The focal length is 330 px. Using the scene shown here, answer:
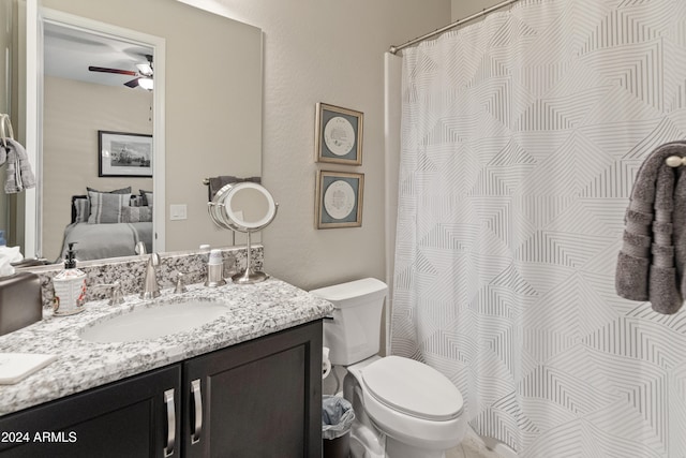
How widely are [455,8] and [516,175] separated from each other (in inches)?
64.5

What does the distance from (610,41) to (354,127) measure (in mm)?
1118

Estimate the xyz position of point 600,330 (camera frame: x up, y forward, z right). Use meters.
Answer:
(-0.38, 1.25, 0.97)

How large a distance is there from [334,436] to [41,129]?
1.48 m

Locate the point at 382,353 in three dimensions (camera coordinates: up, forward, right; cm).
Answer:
(-77, 206, 24)

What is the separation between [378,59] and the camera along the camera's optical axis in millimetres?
1960

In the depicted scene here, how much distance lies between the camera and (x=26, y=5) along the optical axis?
104cm

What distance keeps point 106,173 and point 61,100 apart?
0.83 ft

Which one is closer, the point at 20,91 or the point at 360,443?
the point at 20,91

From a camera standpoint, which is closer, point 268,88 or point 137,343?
point 137,343

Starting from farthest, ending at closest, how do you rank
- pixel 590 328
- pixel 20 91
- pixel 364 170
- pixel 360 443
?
pixel 364 170
pixel 360 443
pixel 590 328
pixel 20 91

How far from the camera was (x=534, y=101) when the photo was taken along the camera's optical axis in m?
1.40

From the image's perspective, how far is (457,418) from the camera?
1.23m

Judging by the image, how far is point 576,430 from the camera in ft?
4.34

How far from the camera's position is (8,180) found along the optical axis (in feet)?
3.31

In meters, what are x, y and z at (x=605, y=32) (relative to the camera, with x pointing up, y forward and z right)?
(0.72, 1.22, 0.96)

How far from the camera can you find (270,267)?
157cm

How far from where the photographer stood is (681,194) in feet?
2.52

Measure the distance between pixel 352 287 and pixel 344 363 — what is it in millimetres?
357

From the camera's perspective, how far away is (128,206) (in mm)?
1202

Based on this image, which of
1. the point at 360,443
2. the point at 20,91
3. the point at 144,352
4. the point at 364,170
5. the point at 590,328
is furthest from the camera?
the point at 364,170

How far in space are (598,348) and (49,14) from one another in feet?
7.32

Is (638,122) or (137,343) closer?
(137,343)
